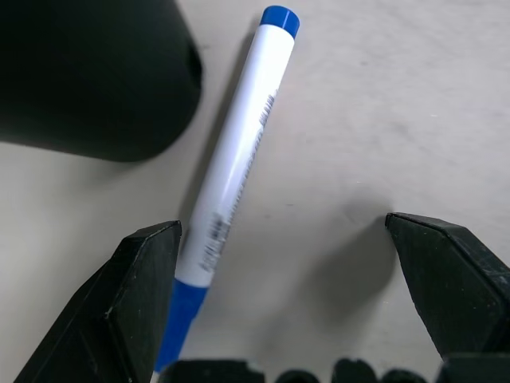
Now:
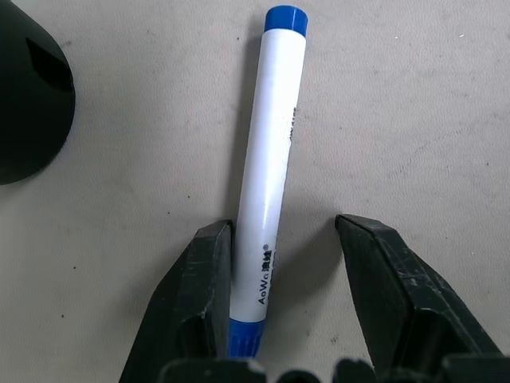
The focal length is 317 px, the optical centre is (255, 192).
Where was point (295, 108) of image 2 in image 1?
moved
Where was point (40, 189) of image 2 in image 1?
[147, 170]
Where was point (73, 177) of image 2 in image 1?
[181, 165]
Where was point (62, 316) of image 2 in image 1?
hidden
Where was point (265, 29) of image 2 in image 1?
moved
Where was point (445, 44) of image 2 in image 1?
out of view
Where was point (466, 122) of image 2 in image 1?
out of view
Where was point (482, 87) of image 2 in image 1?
out of view
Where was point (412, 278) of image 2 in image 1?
on the gripper
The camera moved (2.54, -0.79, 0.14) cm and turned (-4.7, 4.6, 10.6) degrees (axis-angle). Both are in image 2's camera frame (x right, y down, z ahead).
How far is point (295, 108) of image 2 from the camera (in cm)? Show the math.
Same point in image 1: it moved, so can't triangulate
Depth by eye ≈ 10.2 cm
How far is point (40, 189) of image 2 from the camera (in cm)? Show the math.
Same point in image 1: (147, 170)
Lens distortion: small
Without the rotation = (147, 170) rotated by (4.7, -4.6, -10.6) degrees = (112, 166)
Disparity in x = 112 - 40 = 72 px
Pixels from centre = 112 - 255 = -143 px
Depth = (focal length × move right - pixels from centre × move ahead) / disparity = (317 × 2.54 - (-143) × 0.14) / 72 = (805.18 - (-20.02)) / 72 = 825.2 / 72 = 11.5 cm
